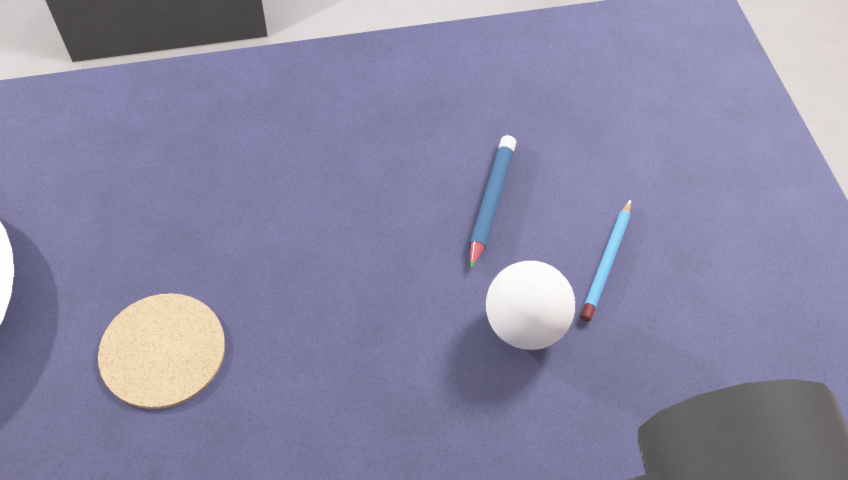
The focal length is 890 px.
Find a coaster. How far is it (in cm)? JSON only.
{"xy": [161, 351], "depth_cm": 67.5}
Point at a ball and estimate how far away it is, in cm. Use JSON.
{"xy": [530, 305], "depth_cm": 63.8}
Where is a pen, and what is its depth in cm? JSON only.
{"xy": [606, 264], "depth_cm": 72.1}
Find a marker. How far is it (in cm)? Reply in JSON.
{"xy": [491, 197], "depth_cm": 74.7}
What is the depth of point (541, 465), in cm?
64.1
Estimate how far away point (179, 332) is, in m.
0.684
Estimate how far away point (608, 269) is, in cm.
72.0
